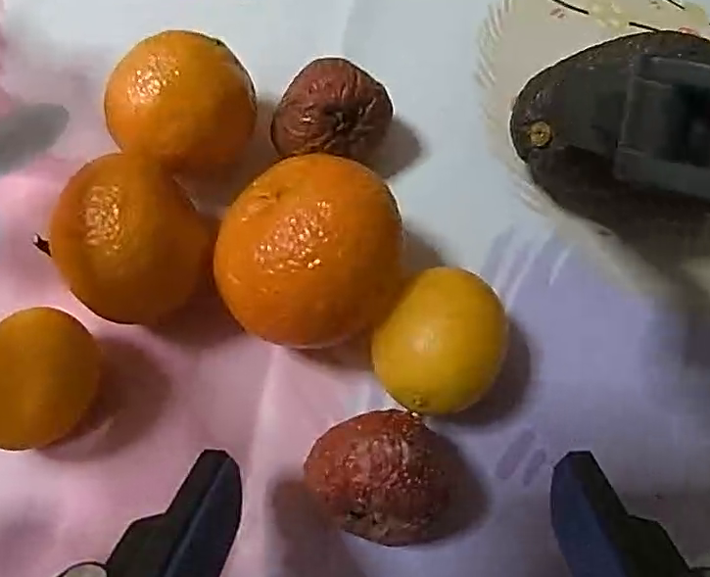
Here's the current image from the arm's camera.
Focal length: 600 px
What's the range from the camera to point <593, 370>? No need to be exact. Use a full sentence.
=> The image puts point <593, 370> at a depth of 16 centimetres.
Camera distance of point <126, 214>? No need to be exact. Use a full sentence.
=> The z-distance from the camera to point <126, 214> is 12 centimetres.
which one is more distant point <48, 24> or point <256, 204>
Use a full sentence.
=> Ranking point <48, 24> and point <256, 204> by depth, the farther comes out as point <48, 24>.
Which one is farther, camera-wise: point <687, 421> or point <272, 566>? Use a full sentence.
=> Comparing how far point <687, 421> and point <272, 566> are from the camera, the farther is point <687, 421>.
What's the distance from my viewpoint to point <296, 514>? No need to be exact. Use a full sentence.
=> Point <296, 514> is at a depth of 14 centimetres.
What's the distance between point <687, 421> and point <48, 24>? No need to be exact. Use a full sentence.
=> From point <687, 421> to point <48, 24> it is 25 centimetres.
